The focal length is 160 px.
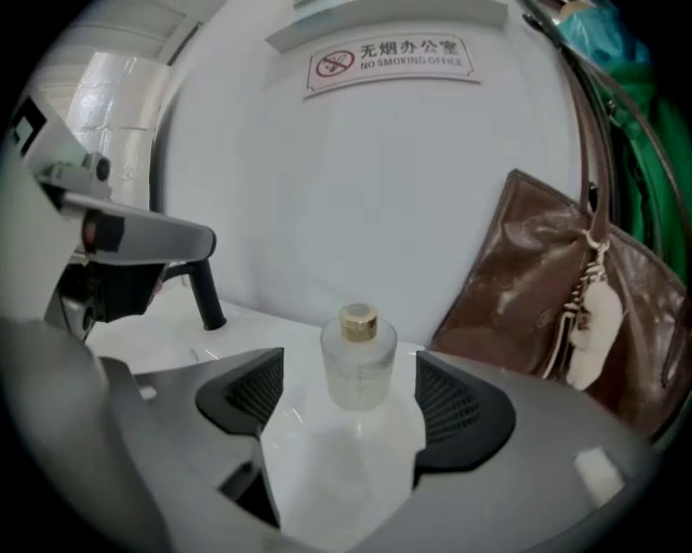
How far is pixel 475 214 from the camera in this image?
0.154 m

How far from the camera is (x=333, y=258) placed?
0.229 meters

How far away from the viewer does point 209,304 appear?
0.222 metres

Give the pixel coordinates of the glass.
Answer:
(353, 402)

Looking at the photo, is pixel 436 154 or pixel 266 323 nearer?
pixel 436 154

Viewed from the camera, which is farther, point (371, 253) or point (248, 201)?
point (248, 201)

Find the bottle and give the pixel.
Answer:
(357, 361)

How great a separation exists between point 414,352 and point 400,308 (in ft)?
0.202

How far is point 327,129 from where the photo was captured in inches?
7.12

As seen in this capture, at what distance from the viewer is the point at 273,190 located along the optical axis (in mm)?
233

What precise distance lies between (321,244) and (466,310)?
205 mm

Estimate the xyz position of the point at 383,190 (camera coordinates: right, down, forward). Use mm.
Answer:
(43, -101, 183)

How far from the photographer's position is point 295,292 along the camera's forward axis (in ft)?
0.878

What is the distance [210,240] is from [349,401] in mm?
172

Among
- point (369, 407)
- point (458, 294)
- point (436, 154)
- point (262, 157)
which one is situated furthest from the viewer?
point (262, 157)

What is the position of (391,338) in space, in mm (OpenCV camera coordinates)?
(36, 54, 127)

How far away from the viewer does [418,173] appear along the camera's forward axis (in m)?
0.164

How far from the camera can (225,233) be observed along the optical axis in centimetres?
29.2

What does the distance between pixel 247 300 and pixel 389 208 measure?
325 millimetres
